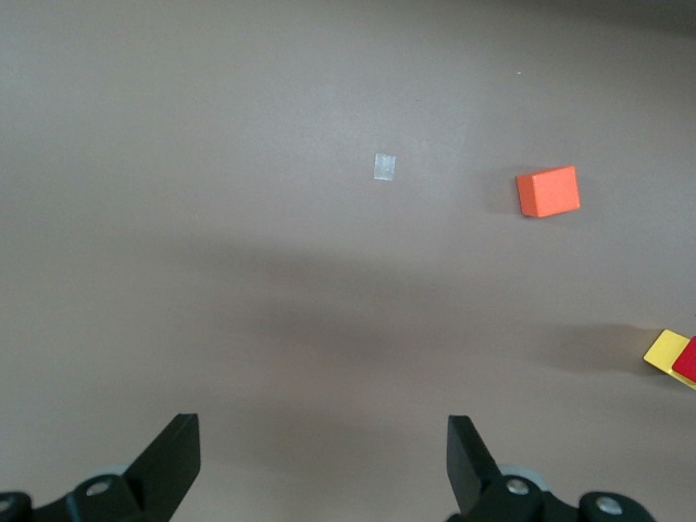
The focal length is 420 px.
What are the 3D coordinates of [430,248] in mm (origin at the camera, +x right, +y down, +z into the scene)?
(99, -22, 533)

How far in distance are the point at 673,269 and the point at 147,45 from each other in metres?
0.707

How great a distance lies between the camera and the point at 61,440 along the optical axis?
1.901 feet

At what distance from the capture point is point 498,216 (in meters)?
0.526

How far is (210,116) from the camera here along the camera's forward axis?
502 mm

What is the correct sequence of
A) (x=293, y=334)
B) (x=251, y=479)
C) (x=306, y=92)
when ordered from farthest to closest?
(x=251, y=479) → (x=293, y=334) → (x=306, y=92)

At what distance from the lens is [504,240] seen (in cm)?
53.2

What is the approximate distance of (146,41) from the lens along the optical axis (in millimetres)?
486

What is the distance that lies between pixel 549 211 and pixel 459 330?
0.606ft

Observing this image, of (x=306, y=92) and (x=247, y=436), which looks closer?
(x=306, y=92)

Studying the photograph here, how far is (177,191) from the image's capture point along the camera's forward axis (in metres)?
0.518

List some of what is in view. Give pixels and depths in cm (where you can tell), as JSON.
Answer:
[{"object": "red block", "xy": [687, 362]}, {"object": "yellow cube", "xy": [666, 349], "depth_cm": 54.1}]

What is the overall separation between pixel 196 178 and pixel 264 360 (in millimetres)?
248

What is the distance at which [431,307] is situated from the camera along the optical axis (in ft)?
1.795

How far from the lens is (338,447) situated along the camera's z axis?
0.584 m

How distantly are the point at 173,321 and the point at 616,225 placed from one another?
0.581m

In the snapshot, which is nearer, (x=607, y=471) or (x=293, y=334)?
(x=293, y=334)

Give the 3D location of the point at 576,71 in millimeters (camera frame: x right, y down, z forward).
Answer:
(267, -231, 495)
